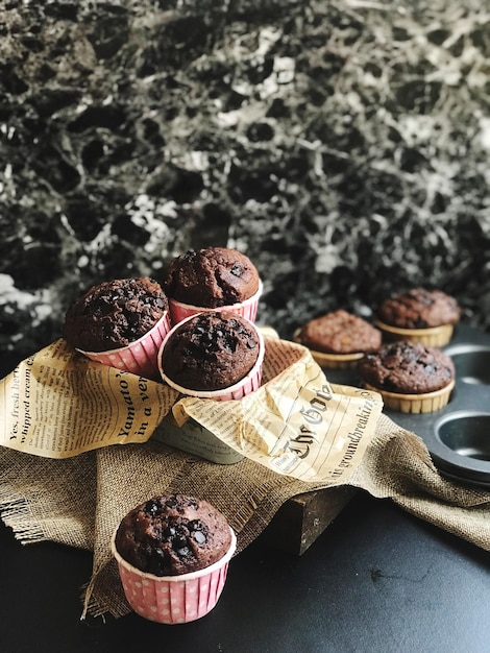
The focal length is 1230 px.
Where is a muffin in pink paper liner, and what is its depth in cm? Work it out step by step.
Pixel: (173, 557)
Endpoints: (164, 623), (181, 496)
Size in the image = √((181 − 164)² + (623 − 496)²) = 128 px
Real size ≈ 7.3 cm
Distance from the camera = focal length × real size / size in the image = 1230 × 7.3 / 128 = 70.1 cm
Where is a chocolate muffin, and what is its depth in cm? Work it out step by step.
Pixel: (173, 535)
Endpoints: (115, 539), (230, 531)
Size in the image = √((230 − 115)² + (539 − 531)²) = 115 px
Real size ≈ 6.6 cm
Distance from the camera = focal length × real size / size in the image = 1230 × 6.6 / 115 = 70.6 cm
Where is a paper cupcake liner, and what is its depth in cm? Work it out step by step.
Pixel: (173, 589)
Endpoints: (124, 593), (223, 586)
Size in the image = √((223 − 124)² + (593 − 586)²) = 99 px
Real size ≈ 5.6 cm
Distance from the camera = focal length × real size / size in the image = 1230 × 5.6 / 99 = 69.6 cm
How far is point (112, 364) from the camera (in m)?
0.804
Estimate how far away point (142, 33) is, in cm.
89.5
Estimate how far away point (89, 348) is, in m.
0.802
